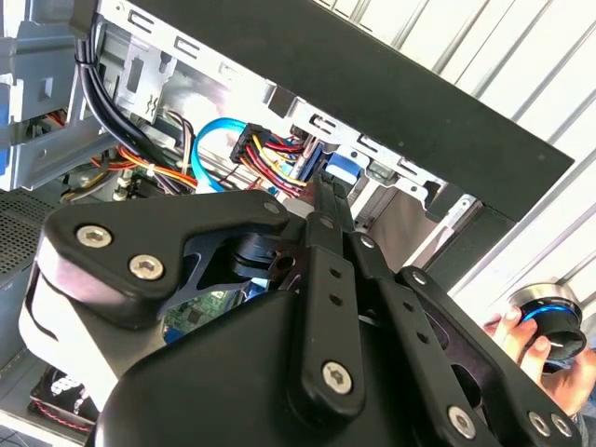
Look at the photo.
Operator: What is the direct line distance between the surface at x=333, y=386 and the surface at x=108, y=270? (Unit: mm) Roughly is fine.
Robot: 45 mm
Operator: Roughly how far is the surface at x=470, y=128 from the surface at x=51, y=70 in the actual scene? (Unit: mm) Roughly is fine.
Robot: 296 mm
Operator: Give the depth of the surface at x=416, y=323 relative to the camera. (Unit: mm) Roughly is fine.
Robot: 90 mm
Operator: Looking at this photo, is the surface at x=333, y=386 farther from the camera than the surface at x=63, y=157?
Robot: No
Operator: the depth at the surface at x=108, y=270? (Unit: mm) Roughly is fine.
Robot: 67 mm
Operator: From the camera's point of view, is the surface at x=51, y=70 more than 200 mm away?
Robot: Yes
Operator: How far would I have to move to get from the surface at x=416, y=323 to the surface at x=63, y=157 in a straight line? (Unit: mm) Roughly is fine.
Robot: 272 mm
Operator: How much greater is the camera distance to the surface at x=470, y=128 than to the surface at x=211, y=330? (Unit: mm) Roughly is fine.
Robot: 85 mm
